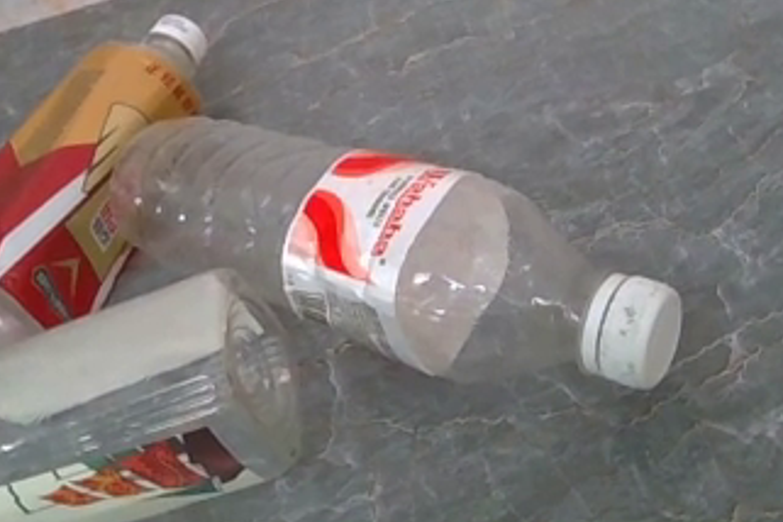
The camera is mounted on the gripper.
The distance from the camera to the white-capped bottle at x=432, y=264 comes out to 12 inches.
